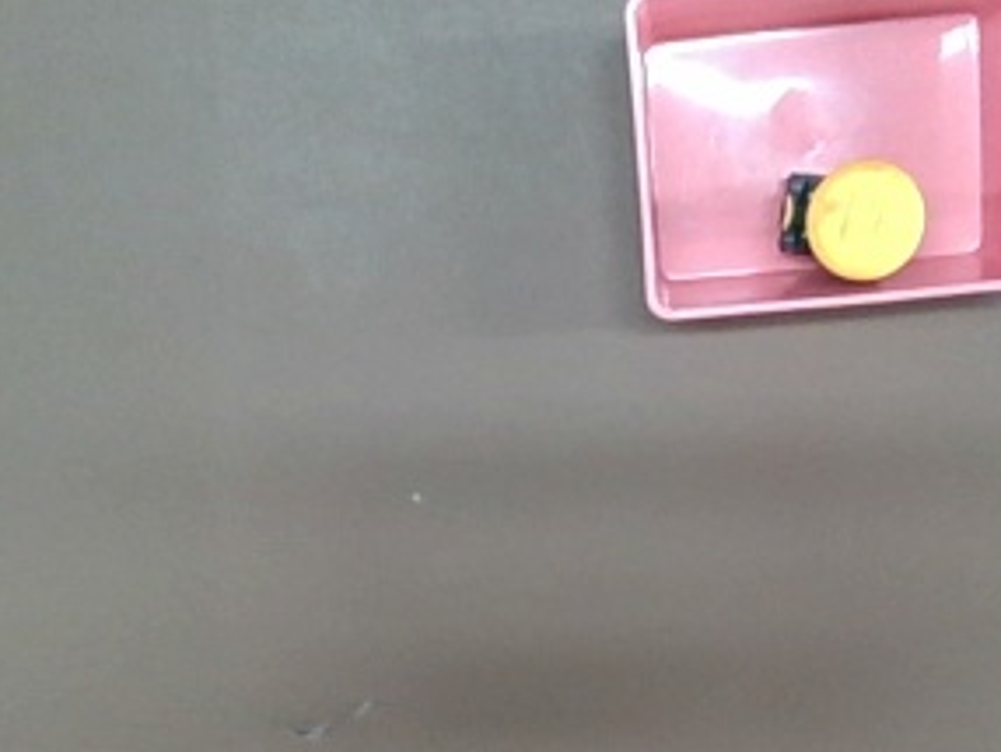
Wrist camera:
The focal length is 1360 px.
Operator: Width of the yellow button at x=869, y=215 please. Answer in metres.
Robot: Something like 0.038 metres.
